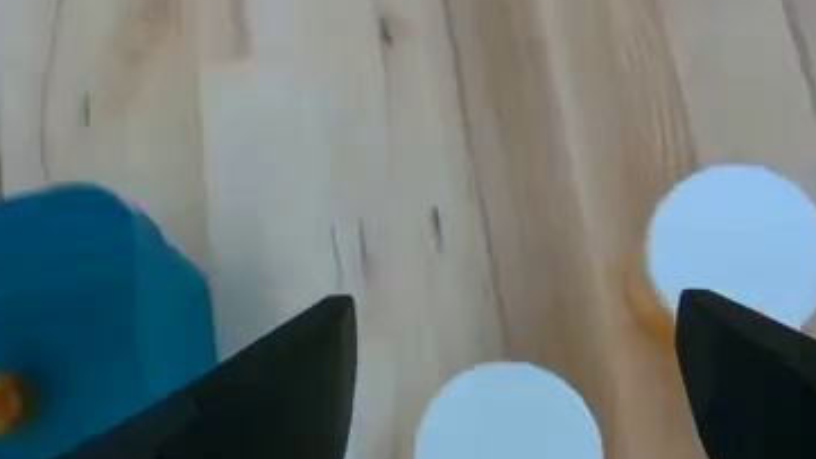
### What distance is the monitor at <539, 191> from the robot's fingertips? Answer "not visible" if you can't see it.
not visible

